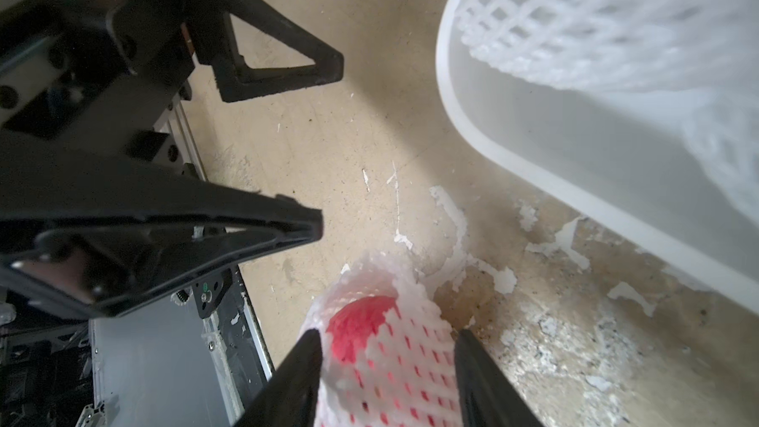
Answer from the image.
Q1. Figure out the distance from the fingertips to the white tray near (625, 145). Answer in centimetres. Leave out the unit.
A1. 13.2

